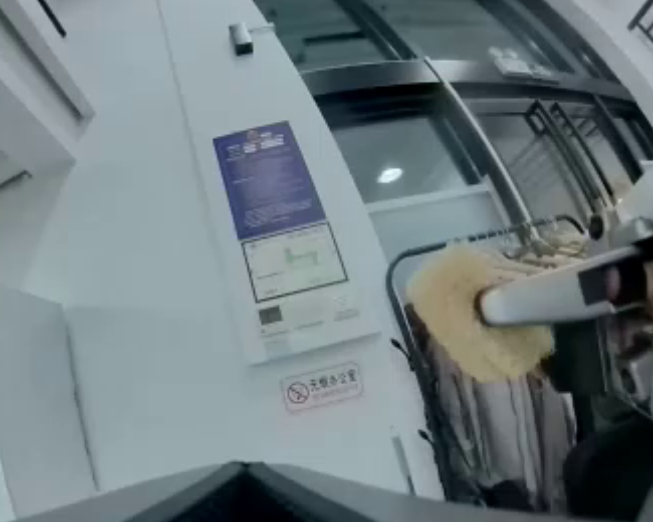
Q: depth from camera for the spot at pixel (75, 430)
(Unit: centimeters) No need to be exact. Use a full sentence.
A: The spot at pixel (75, 430) sits 62 cm from the camera.
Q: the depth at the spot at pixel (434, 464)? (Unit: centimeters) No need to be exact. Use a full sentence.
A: The spot at pixel (434, 464) sits 82 cm from the camera.
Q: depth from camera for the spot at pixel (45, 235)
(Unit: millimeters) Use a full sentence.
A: The range from the camera to the spot at pixel (45, 235) is 879 mm.
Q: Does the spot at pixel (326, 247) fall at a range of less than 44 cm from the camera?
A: no
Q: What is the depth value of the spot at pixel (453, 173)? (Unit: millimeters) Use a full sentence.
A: The depth of the spot at pixel (453, 173) is 1739 mm.
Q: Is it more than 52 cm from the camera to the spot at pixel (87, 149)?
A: yes
